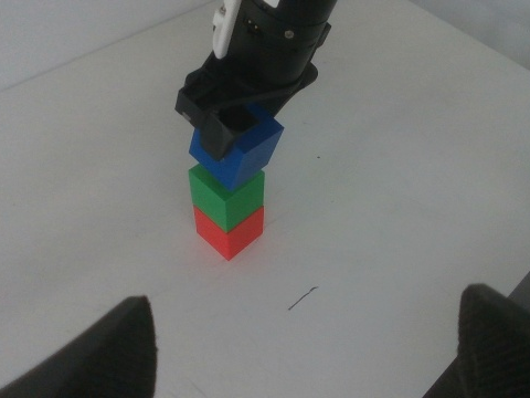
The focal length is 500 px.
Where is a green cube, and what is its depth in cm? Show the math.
Position in the image: (226, 206)
Edges: (192, 196), (262, 203)
Size in pixels = √((262 - 192)² + (203 - 196)²) = 70 px
True size ≈ 6.8 cm
Distance from the camera = focal length · true size / size in pixels = 500 · 6.8 / 70 = 48.6 cm
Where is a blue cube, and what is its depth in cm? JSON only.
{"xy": [246, 158], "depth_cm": 39.5}
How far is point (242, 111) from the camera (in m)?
0.360
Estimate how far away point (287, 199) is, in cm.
57.8
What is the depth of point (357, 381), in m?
0.456
